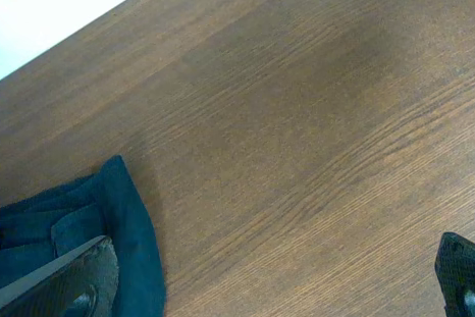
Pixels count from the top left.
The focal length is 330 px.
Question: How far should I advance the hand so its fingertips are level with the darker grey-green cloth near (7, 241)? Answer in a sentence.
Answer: In the gripper's forward direction, the gap from the tips to the darker grey-green cloth near (7, 241) measures 207 mm.

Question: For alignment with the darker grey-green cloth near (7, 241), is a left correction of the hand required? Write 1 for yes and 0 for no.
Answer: 1

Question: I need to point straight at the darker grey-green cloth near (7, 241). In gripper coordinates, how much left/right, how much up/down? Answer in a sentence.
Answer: The in-plane displacement from the gripper axis to the darker grey-green cloth near (7, 241) amounts to 306 mm to the left and 197 mm down.

